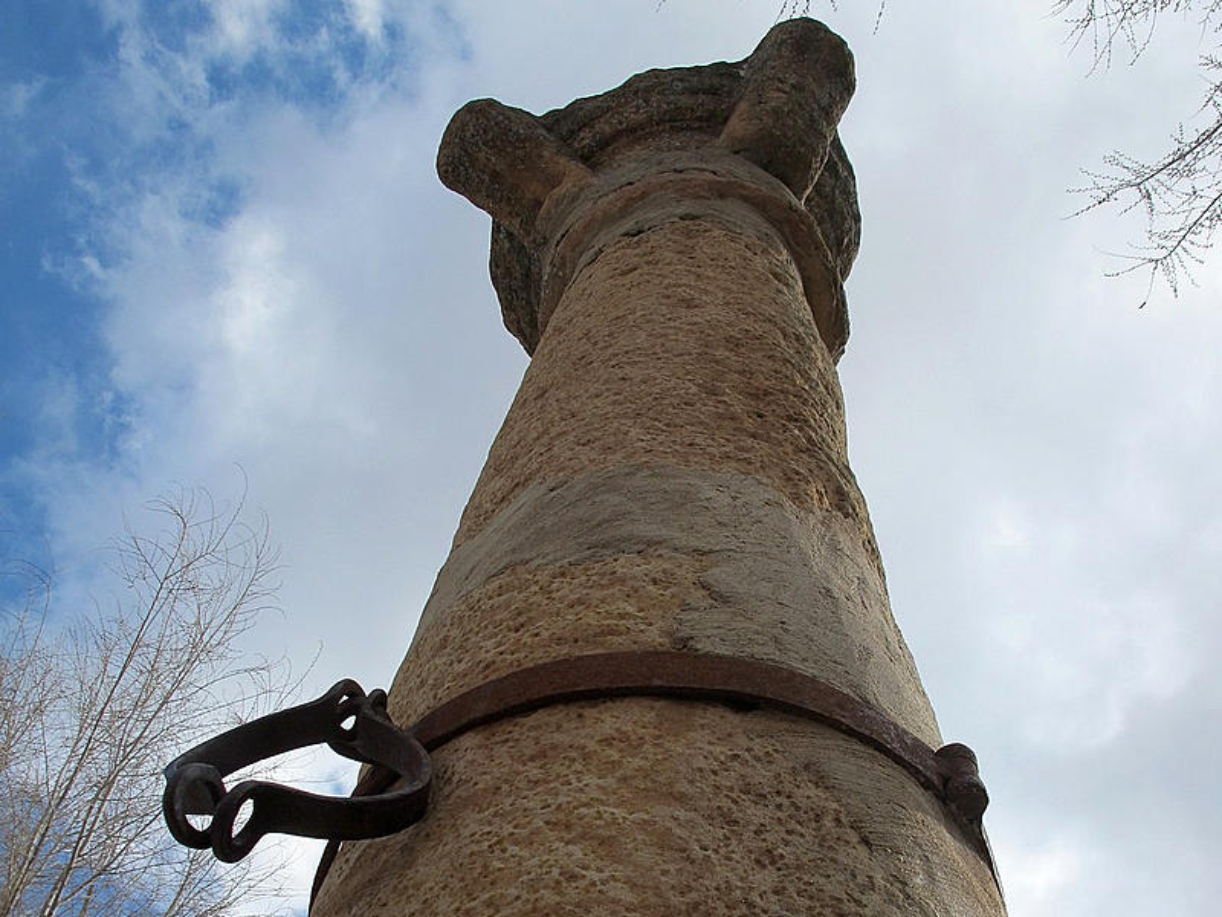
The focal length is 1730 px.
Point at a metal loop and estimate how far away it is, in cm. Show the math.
Pixel: (287, 801)
Edge pixels: (162, 804), (425, 752)
Apparent span = √((425 - 162)² + (804 - 752)²) = 268 px
True span ≈ 16.5 cm
Distance = focal length × true span / apparent span = 1730 × 16.5 / 268 = 106.5 cm
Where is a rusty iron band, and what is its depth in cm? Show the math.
Pixel: (701, 686)
Edge pixels: (433, 711), (970, 754)
Apparent span = √((970 - 433)² + (754 - 711)²) = 539 px
True span ≈ 35.3 cm
Distance = focal length × true span / apparent span = 1730 × 35.3 / 539 = 113.3 cm
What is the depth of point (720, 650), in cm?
115.5
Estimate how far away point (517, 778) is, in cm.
108.4
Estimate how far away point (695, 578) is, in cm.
122.3
